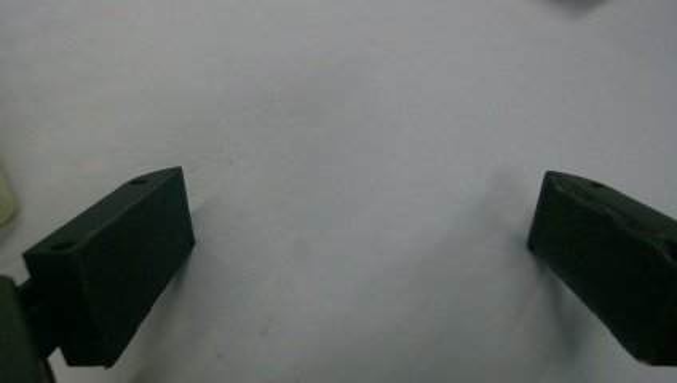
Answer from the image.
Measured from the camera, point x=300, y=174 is 10 cm away.
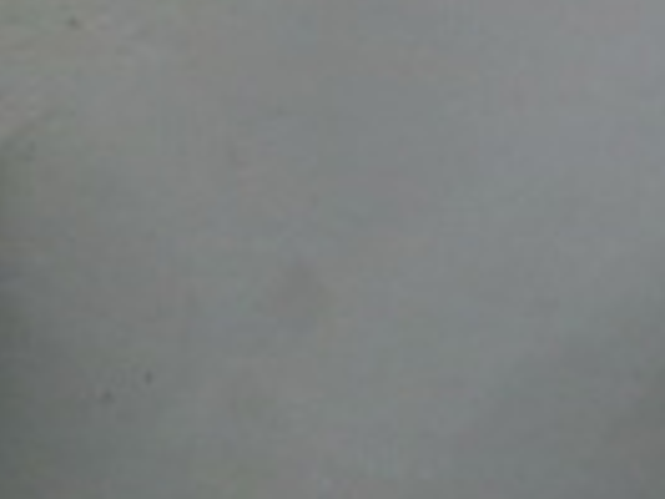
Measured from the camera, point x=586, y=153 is 10 cm away.
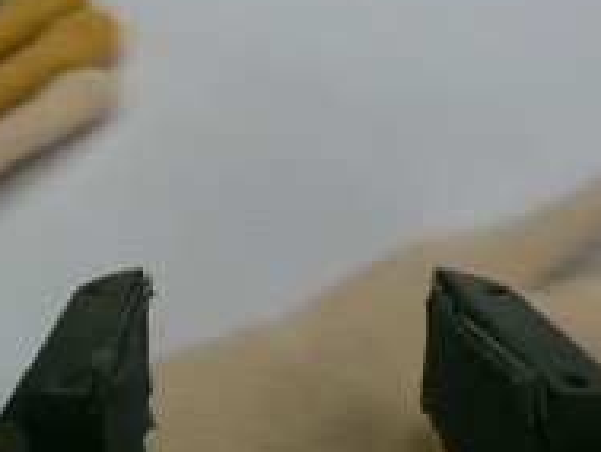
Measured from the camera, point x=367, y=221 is 18 cm away.
